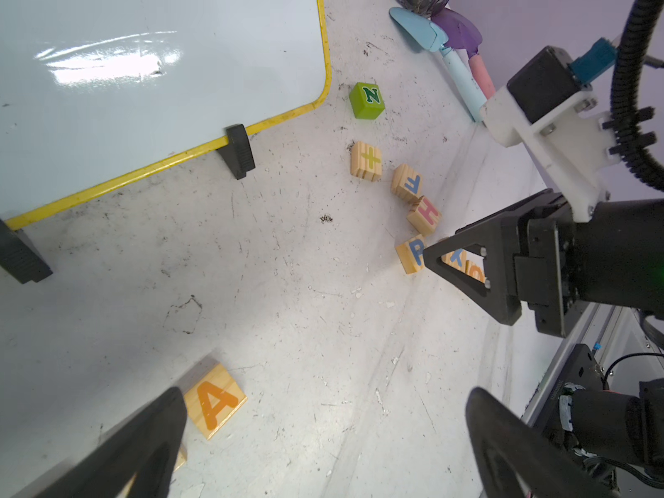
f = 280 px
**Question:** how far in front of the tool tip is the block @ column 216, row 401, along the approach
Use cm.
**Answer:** About 5.3 centimeters

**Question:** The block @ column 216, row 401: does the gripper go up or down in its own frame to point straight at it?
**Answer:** Down

